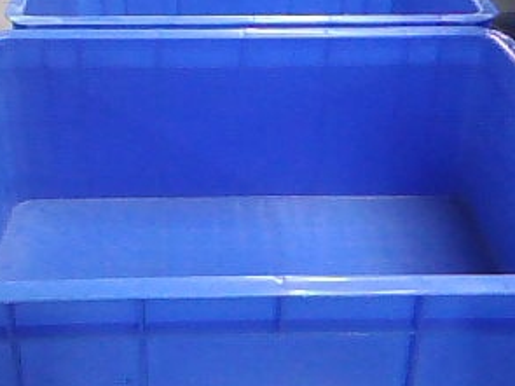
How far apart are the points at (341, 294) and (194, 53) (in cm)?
31.1
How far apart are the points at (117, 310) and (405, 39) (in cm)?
36.8
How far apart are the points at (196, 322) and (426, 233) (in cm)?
34.2
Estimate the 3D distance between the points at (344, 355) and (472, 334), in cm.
6.6
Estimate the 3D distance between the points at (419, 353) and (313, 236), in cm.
27.2
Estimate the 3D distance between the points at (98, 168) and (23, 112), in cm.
8.1
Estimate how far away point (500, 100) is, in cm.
66.9
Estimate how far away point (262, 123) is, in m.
0.725
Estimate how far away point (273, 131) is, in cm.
73.1
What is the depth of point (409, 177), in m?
0.748
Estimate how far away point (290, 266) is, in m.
0.687
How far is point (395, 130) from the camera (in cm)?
72.8
